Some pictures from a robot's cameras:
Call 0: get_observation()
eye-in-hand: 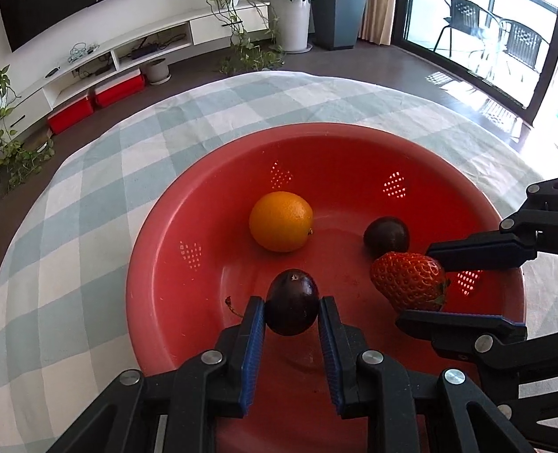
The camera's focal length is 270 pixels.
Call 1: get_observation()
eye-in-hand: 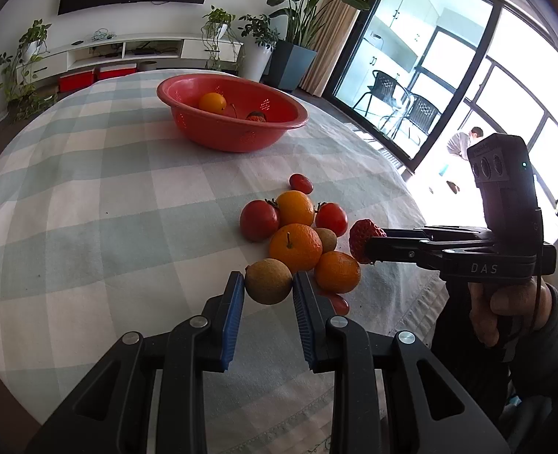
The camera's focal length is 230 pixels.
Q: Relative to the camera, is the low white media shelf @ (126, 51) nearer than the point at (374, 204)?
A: no
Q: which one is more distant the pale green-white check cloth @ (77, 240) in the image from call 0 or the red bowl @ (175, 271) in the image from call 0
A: the pale green-white check cloth
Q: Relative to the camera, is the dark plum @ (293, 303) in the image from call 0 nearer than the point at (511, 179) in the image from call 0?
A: yes
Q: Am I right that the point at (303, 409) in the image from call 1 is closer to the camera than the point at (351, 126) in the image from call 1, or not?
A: yes
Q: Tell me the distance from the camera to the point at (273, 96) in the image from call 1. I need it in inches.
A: about 12.2in
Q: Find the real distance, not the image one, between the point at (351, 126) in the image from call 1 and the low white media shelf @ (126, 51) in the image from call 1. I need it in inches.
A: about 88.6in
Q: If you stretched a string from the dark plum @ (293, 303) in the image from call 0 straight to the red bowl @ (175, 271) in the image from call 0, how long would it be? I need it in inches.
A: about 2.4in
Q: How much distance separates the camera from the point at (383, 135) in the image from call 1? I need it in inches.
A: about 81.3in
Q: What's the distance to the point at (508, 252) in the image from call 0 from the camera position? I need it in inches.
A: about 3.6in
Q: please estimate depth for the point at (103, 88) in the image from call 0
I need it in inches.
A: about 53.0in
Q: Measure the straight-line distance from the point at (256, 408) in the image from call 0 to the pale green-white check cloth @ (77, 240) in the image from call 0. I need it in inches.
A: about 8.2in
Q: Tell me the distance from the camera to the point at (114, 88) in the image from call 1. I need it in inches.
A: about 11.2in
